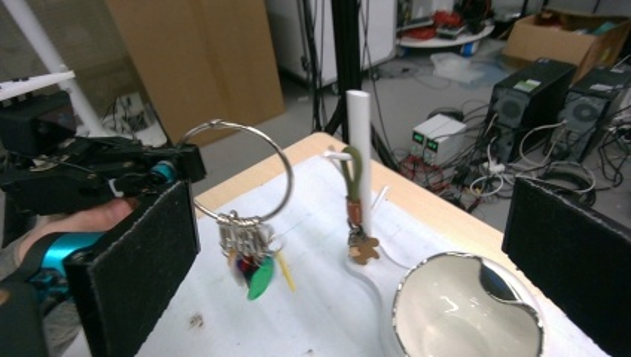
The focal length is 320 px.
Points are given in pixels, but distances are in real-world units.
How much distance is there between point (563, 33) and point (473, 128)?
0.85 m

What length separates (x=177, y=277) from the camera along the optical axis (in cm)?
8.0

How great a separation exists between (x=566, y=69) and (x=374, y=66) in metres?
1.34

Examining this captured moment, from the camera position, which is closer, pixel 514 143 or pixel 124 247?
pixel 124 247

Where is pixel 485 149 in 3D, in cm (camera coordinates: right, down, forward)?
(81.2, -13.5, 154.0)

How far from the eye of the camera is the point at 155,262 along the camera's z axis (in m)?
0.07

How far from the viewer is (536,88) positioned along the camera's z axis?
1336mm

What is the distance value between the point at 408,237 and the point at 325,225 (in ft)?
0.42

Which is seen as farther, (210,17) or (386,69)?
(386,69)

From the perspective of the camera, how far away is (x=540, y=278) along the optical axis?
0.266ft

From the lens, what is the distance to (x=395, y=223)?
50.3cm

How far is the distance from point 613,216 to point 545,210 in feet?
5.21

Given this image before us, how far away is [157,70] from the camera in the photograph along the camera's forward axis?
5.253 feet

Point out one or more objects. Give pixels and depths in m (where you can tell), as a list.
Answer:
- peg stand (359, 140): 0.320 m
- metal key ring (243, 168)

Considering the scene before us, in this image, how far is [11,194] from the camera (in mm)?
211

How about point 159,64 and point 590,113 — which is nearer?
point 590,113

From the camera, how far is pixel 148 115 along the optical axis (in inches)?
77.46

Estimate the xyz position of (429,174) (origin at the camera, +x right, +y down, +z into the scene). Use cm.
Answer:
(53.3, -1.4, 152.0)
